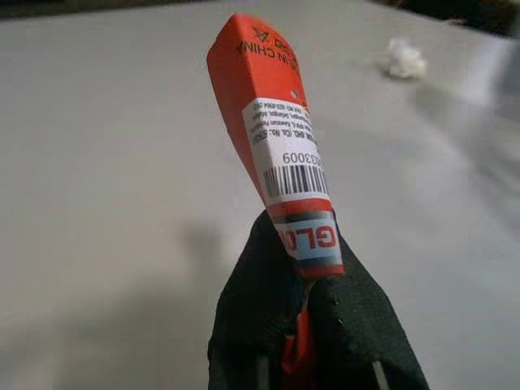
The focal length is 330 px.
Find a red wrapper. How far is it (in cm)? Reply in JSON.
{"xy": [276, 138], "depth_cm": 5.9}
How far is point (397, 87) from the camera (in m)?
0.45
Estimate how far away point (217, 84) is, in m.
0.07
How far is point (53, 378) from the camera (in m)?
0.15
